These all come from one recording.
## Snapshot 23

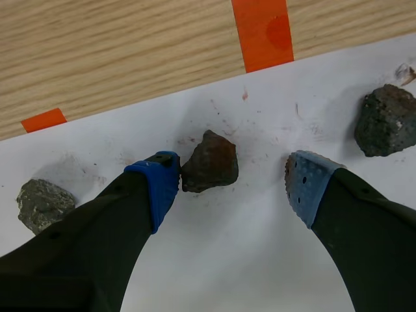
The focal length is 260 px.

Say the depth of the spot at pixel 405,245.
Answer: Roughly 6.7 cm from the viewpoint.
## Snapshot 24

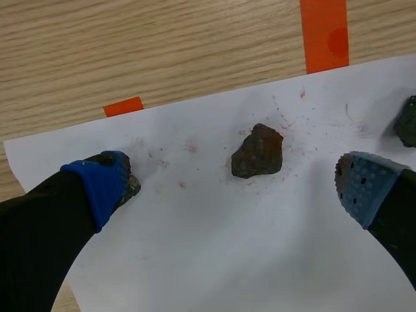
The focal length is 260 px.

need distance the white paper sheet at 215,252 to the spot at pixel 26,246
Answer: Around 11.1 cm, point to point.
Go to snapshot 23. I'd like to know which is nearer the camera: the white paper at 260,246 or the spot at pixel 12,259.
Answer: The spot at pixel 12,259.
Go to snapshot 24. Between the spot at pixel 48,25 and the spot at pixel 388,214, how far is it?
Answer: It comes to 16.1 cm.
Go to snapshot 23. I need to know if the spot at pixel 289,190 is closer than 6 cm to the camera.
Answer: No
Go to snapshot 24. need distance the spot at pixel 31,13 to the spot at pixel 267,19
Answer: 11.0 cm
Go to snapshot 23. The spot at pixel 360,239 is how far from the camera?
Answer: Roughly 8.5 cm.
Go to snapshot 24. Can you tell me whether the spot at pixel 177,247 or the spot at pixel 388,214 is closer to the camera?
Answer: It looks like the spot at pixel 388,214 is nearer.
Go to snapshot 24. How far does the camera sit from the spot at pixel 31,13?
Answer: 11.9 cm, roughly.
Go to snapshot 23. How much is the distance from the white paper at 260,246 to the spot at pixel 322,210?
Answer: Looks like 4.9 cm.
